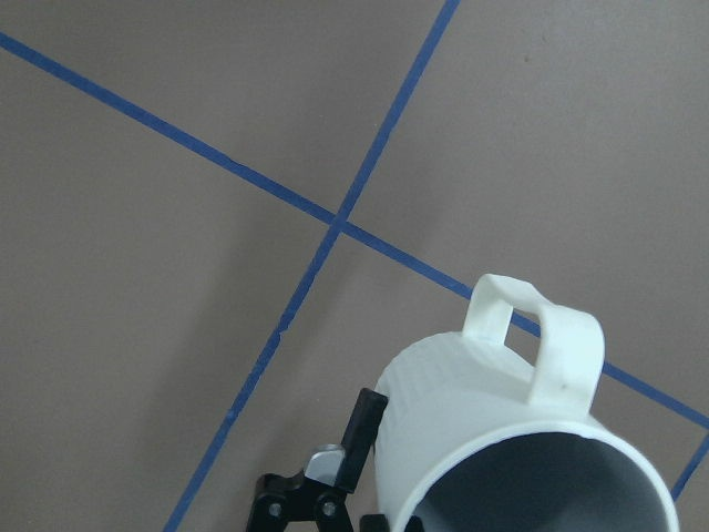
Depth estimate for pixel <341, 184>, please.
413 millimeters

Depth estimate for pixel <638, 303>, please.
442 millimeters

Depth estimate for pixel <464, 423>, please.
155 millimeters

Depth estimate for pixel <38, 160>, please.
397 millimeters

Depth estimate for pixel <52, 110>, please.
393 millimeters

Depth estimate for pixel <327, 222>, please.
417 millimeters

